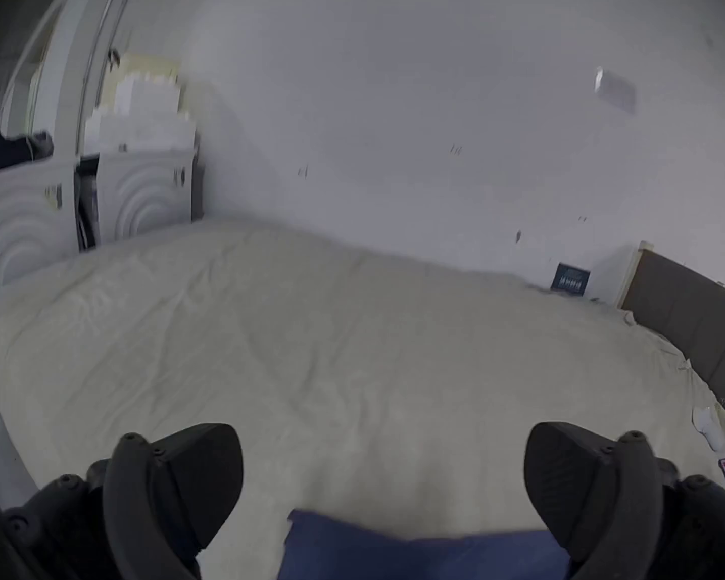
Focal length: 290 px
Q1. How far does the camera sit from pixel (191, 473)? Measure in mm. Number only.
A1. 61

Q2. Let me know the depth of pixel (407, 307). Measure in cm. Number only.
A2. 68.8

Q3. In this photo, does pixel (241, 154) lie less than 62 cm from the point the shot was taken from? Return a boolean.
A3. false

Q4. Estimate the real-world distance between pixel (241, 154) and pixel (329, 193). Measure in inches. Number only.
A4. 20.7

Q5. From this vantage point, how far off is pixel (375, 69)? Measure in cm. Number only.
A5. 96.5

